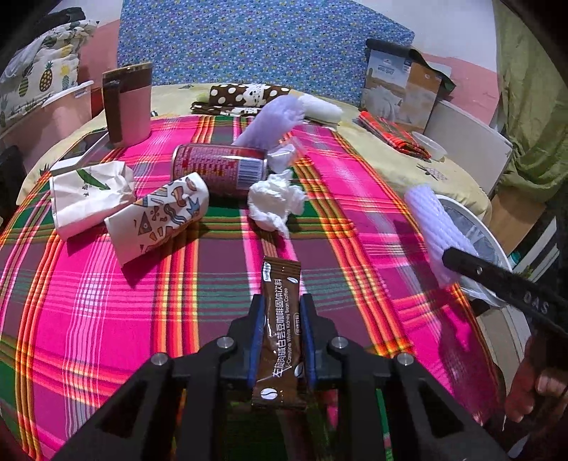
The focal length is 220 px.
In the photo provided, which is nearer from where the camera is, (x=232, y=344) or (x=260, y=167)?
(x=232, y=344)

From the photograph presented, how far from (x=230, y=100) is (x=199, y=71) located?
0.734 meters

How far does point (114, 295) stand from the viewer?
0.117 meters

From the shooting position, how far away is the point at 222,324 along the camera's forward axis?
0.410 feet

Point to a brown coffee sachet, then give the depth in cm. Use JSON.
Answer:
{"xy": [280, 319], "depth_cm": 11.4}

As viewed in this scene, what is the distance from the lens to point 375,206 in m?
0.253

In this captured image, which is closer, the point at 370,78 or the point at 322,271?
the point at 322,271

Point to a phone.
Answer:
(85, 145)

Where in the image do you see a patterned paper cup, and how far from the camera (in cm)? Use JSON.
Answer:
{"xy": [159, 216], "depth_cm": 12.6}

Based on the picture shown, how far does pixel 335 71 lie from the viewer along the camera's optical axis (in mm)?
1060

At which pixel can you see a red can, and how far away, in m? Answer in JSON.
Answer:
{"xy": [220, 167], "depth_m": 0.172}

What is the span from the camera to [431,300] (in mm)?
166

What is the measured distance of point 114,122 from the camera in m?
0.198

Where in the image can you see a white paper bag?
(88, 192)

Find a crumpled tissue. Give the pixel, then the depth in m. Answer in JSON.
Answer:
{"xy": [273, 204], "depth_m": 0.167}

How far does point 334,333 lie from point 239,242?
110 millimetres

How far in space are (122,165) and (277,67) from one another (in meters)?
1.329

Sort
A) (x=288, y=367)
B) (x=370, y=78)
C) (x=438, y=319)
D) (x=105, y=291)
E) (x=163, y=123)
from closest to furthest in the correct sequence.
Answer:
1. (x=288, y=367)
2. (x=105, y=291)
3. (x=438, y=319)
4. (x=163, y=123)
5. (x=370, y=78)

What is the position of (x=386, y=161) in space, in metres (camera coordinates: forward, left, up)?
(0.606, -0.335, 0.265)

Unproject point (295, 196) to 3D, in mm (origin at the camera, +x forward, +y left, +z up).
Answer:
(172, -11, 38)

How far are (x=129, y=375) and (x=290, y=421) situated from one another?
9.5 cm

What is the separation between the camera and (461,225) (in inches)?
13.77

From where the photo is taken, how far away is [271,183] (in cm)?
16.0
